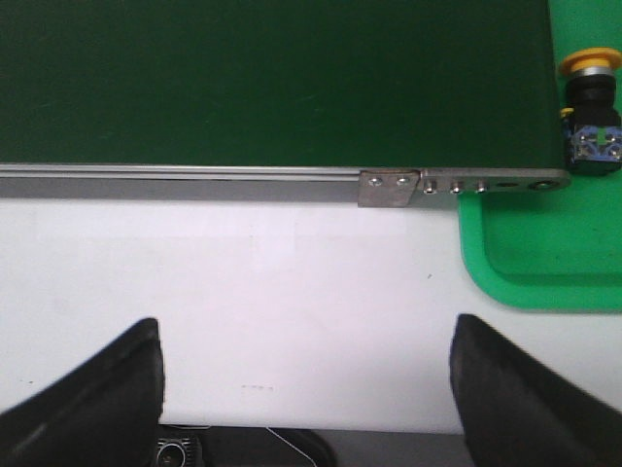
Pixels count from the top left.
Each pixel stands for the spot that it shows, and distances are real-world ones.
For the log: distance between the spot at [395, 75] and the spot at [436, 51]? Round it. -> approx 0.03 metres
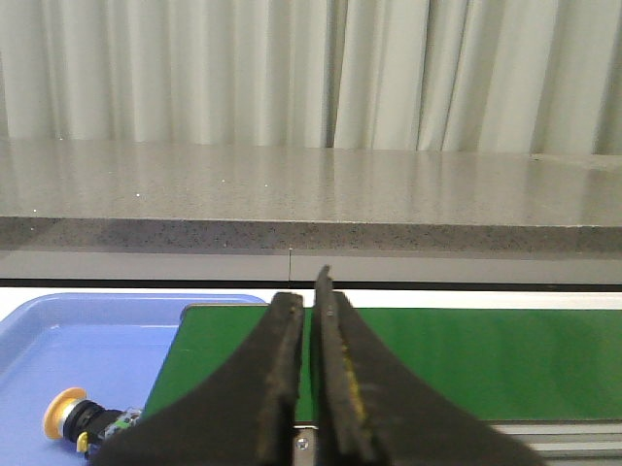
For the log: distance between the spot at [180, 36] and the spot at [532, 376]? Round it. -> approx 1.02 metres
